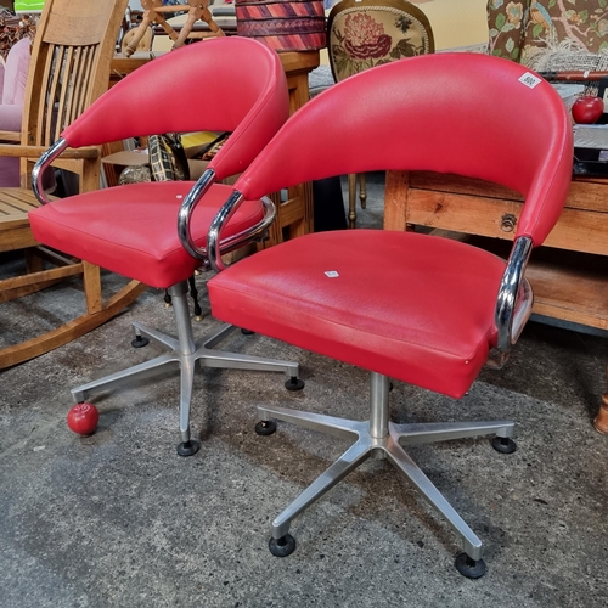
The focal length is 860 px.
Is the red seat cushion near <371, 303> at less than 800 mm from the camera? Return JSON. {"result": false}
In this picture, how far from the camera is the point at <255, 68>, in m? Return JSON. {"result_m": 1.832}
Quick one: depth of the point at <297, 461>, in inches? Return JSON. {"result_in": 72.7}
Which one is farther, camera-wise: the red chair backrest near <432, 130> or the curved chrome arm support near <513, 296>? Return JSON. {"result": "red chair backrest"}
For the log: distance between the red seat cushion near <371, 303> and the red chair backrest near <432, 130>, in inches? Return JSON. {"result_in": 17.3}
